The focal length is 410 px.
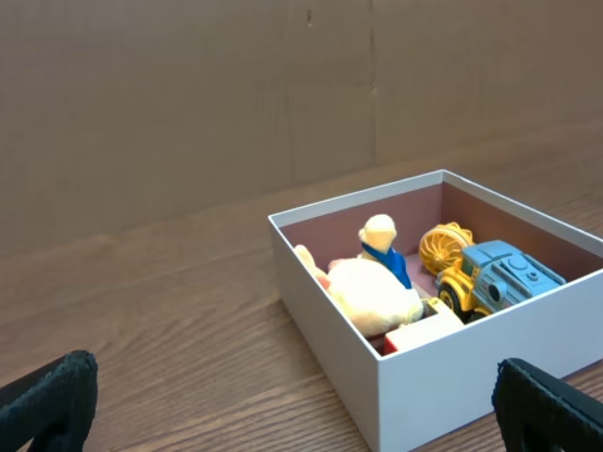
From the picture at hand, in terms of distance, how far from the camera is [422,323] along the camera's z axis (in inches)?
11.09

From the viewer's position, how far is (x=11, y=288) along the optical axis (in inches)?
18.79

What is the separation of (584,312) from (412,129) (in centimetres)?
48.9

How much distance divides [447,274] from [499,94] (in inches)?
20.70

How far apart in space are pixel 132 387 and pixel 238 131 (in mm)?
379

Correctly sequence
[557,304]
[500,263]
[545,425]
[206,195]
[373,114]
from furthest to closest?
1. [373,114]
2. [206,195]
3. [500,263]
4. [557,304]
5. [545,425]

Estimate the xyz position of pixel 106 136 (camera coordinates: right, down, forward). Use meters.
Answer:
(-0.256, -0.117, 0.530)

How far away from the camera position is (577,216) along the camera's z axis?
1.578ft

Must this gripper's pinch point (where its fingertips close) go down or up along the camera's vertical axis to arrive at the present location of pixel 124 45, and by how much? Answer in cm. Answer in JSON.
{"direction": "up", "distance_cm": 25.5}

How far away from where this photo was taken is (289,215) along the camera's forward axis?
36.7cm

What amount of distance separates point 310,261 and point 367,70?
40.9 cm

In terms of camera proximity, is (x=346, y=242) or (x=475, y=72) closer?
(x=346, y=242)

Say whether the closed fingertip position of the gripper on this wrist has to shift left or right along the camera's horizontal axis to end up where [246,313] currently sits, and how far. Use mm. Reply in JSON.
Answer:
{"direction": "left", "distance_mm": 51}

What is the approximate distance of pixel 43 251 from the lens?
551 millimetres

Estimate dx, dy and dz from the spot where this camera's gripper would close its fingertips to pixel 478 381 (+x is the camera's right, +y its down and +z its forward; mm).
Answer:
(108, 60, 150)

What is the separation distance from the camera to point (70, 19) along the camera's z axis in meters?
0.465

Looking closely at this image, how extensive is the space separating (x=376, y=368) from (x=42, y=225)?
521mm

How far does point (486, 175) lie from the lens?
24.22 inches

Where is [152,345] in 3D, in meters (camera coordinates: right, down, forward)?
(-0.134, 0.108, 0.364)

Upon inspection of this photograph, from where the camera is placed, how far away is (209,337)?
0.366 metres

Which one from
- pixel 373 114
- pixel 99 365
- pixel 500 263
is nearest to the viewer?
pixel 500 263

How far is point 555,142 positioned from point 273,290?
59.1 centimetres

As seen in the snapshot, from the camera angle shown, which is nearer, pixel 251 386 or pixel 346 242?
pixel 251 386

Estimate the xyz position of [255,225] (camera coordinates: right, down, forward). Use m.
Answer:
(-0.062, -0.001, 0.551)

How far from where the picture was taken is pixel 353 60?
23.94 inches

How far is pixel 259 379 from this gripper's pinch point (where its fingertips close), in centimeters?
24.1

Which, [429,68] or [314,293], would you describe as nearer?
[314,293]
